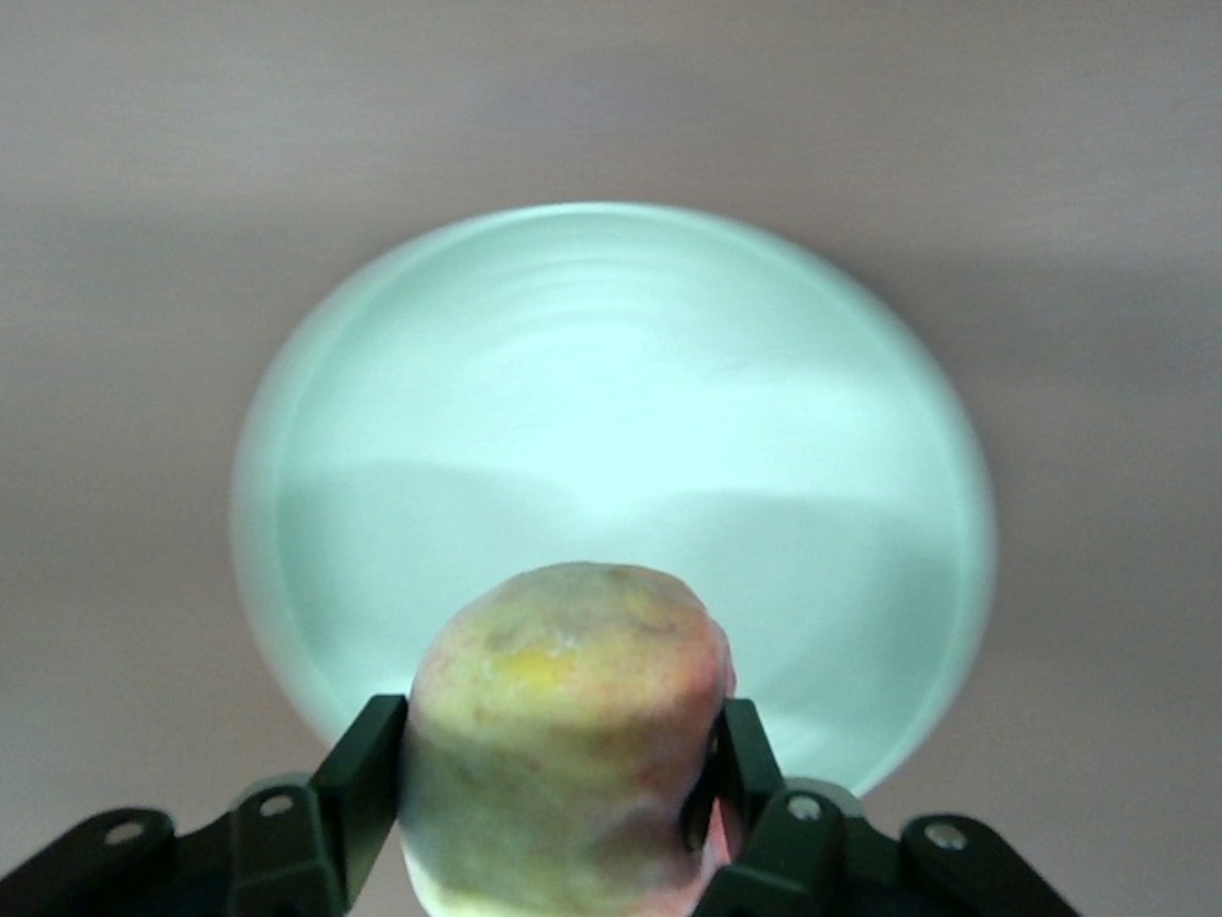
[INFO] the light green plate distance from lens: 22.5 centimetres
